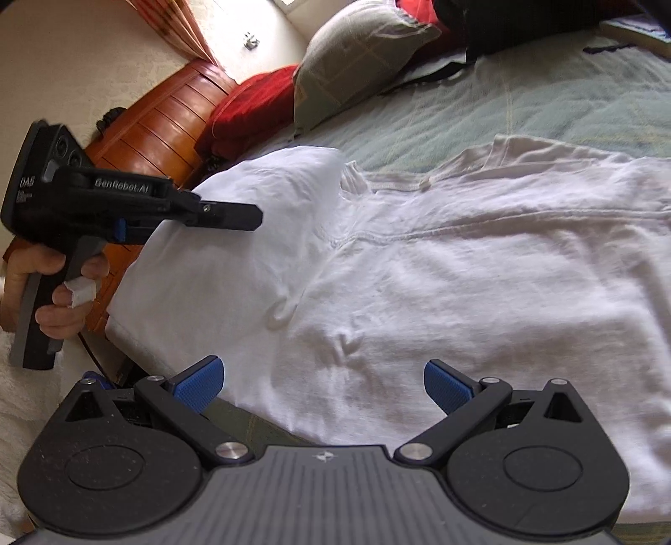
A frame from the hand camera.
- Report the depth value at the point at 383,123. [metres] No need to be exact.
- About 0.47 m.
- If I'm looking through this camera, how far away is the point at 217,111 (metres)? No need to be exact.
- 1.08 m or so.
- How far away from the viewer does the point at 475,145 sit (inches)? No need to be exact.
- About 11 in from the camera.
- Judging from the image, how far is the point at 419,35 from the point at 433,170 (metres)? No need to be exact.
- That's roughly 0.45 m.
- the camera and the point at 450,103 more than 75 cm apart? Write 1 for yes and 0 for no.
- 0
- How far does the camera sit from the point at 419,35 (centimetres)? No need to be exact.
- Depth: 47 cm.
